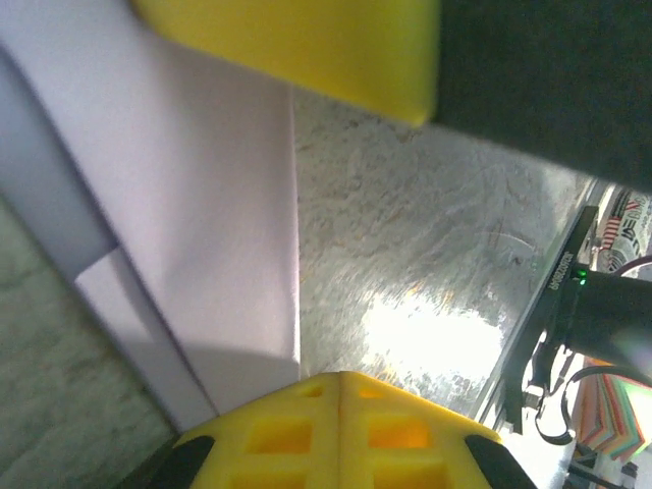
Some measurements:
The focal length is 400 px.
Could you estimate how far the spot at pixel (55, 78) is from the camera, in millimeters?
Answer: 46 mm.
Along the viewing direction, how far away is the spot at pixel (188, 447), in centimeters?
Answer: 6.0 cm.
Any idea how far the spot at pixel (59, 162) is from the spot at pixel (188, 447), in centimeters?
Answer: 4.4 cm.
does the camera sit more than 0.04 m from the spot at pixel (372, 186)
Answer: Yes.
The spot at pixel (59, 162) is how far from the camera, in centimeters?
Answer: 4.8 cm.
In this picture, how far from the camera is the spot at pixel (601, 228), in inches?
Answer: 16.2 in.
